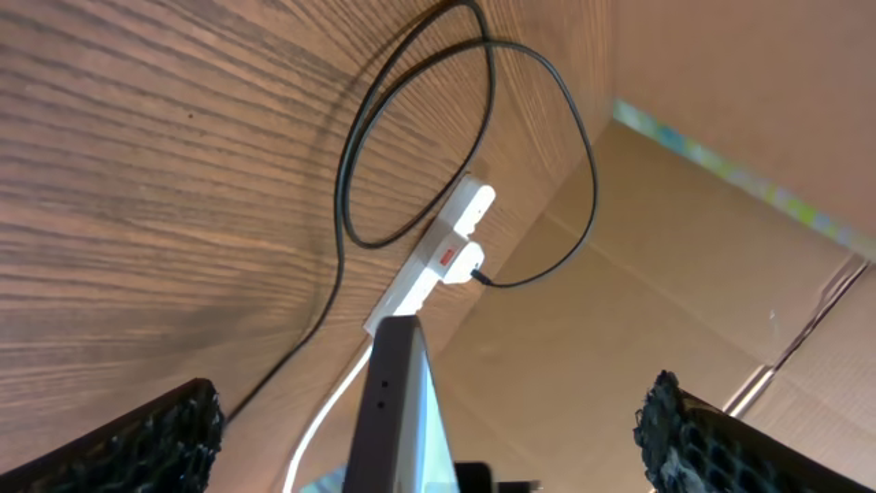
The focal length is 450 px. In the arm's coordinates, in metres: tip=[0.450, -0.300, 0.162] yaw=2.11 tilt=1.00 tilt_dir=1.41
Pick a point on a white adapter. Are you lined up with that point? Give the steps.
White adapter: at (445, 258)
Spot straight below the gripper: (66, 71)
Error right in the picture ≈ 0.157 m
Error up in the picture ≈ -0.286 m
Picture right, in the arm's axes = (cos(yaw), sin(yaw)) = (cos(2.11), sin(2.11)) = (-0.513, 0.858)
Picture up, in the arm's axes = (-sin(yaw), cos(yaw)) = (-0.858, -0.513)
Move = error right · picture right + error up · picture up = 0.157 · (-0.513, 0.858) + (-0.286) · (-0.858, -0.513) = (0.165, 0.281) m
Goal = tip + move = (0.450, -0.300) + (0.165, 0.281) = (0.615, -0.019) m
Distance to move = √(0.165² + 0.281²) = 0.326 m
Lined up (within 0.02 m)? 0.326 ≥ 0.02, so no
